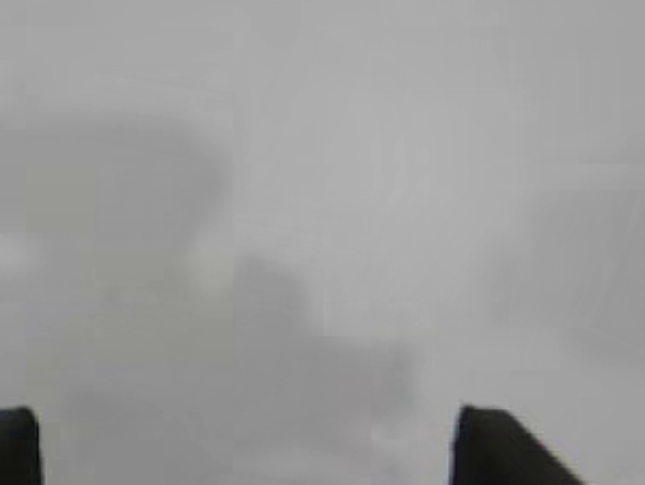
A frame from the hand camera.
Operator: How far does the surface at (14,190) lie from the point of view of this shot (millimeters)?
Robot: 348
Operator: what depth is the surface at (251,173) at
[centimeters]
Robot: 35.0
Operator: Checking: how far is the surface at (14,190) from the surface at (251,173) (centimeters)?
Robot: 7.5
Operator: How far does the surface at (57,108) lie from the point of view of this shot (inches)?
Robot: 13.7
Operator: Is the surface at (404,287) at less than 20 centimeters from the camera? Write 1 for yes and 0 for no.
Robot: 0
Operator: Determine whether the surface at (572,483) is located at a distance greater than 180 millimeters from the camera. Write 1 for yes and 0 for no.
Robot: 0
